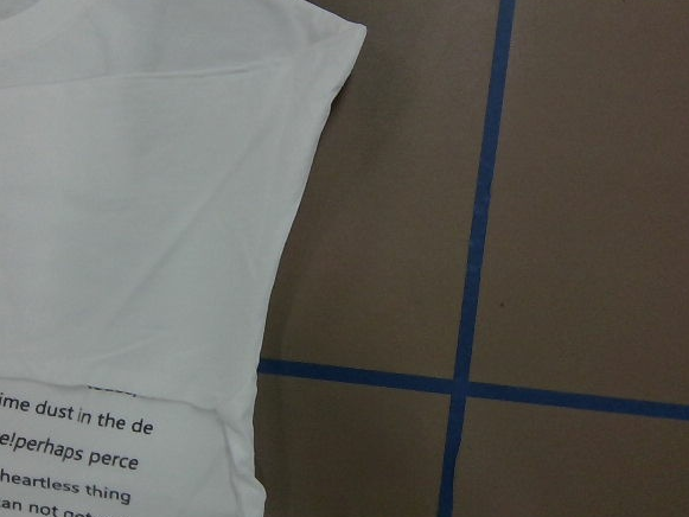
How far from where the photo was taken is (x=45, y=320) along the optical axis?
13.83 inches

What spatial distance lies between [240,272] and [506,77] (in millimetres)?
215

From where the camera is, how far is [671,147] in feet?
1.179

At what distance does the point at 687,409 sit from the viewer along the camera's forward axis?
36.2 centimetres

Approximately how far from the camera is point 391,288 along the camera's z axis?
358 millimetres

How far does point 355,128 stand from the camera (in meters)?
0.357

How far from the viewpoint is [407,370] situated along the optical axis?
0.359m

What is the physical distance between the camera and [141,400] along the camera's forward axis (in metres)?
0.355

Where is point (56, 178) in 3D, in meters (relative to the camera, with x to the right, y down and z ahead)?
(-0.186, -0.052, 0.352)

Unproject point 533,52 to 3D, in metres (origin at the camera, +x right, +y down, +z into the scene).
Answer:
(0.123, -0.135, 0.357)

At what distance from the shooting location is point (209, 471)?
354 mm

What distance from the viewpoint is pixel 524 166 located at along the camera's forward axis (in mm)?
358

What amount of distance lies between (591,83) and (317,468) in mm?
309

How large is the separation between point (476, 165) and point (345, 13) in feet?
0.430

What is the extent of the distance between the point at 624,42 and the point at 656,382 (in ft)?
0.736

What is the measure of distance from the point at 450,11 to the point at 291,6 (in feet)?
0.340

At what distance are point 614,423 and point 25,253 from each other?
1.307ft

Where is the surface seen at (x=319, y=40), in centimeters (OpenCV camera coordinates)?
(-1.6, -13.7, 34.2)
